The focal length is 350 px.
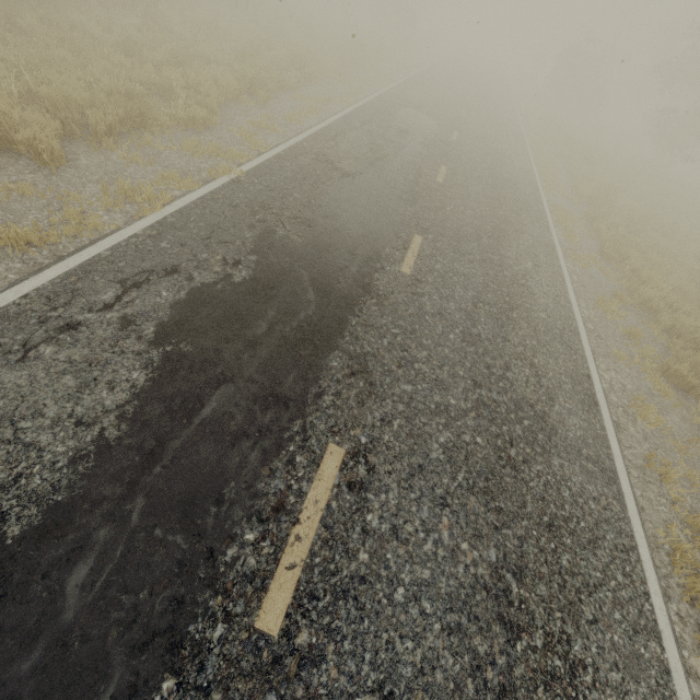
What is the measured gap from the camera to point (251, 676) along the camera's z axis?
7.24ft

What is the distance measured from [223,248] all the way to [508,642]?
17.4 feet

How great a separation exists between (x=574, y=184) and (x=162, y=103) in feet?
50.3

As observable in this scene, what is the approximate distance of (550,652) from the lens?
2.88 meters

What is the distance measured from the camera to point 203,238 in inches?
195

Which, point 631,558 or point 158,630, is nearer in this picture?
point 158,630

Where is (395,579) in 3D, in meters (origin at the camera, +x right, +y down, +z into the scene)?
(0.37, 1.85, 2.83)

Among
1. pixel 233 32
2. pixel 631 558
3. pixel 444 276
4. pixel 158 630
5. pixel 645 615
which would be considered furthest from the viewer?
pixel 233 32

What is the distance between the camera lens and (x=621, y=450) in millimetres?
5008

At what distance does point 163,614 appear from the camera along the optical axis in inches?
89.6

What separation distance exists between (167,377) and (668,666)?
17.5 ft

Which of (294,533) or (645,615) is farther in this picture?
(645,615)

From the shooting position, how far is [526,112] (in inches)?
1037

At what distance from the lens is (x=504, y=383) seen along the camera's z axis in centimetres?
488

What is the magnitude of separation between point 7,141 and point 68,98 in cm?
187

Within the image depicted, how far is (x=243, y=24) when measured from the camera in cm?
1460

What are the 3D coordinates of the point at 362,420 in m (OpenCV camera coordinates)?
(0.13, 0.75, 3.71)

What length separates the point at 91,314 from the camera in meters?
3.62

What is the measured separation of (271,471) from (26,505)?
169cm

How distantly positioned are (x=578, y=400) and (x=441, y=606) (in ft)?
12.6

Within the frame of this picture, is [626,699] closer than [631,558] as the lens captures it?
Yes

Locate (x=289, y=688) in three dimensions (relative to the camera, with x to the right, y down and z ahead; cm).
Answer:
(-39, 216, 223)

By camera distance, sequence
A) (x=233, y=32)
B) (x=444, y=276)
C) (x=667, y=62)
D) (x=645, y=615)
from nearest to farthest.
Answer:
(x=645, y=615)
(x=444, y=276)
(x=233, y=32)
(x=667, y=62)
